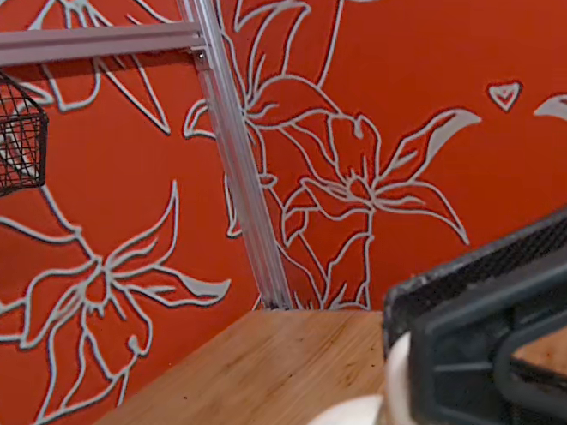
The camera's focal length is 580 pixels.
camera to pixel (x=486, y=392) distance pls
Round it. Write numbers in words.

Eight centimetres

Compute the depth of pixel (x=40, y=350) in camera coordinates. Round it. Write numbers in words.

Seventy-four centimetres

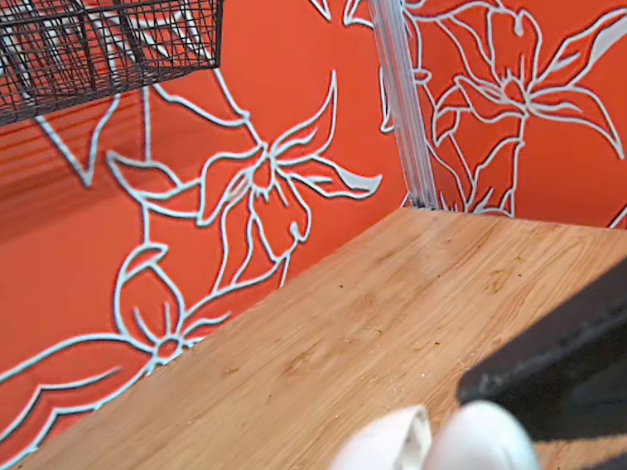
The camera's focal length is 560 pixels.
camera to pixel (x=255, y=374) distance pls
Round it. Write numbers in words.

Sixty-one centimetres

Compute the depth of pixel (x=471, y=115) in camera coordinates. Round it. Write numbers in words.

Eighty-six centimetres

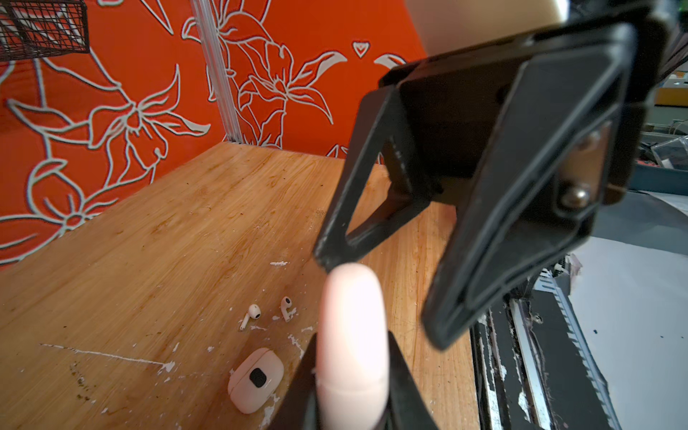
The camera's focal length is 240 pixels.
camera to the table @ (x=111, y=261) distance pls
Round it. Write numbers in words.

Forty centimetres

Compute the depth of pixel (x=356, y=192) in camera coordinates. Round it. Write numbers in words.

Eleven centimetres

